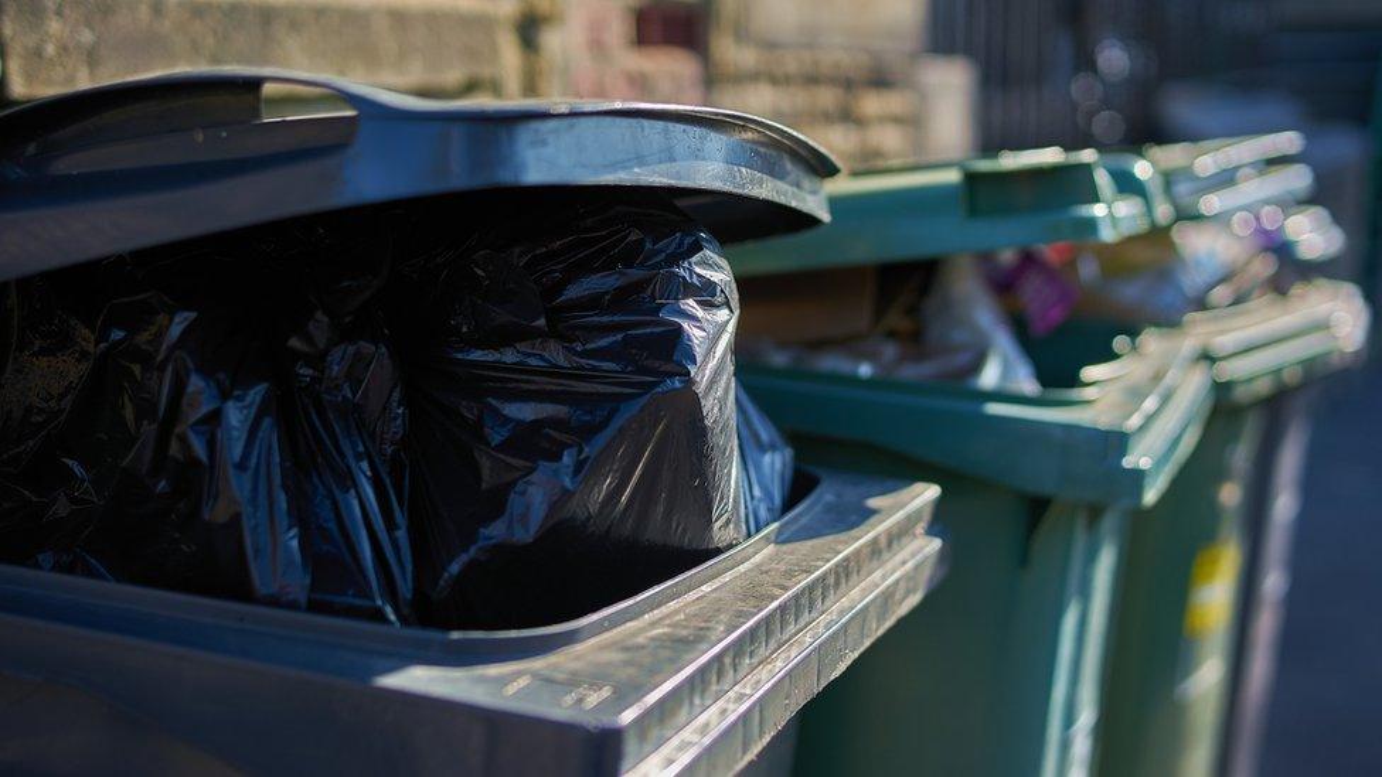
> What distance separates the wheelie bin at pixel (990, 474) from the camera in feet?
6.1
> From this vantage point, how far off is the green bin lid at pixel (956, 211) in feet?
6.5
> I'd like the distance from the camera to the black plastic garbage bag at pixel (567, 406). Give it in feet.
4.9
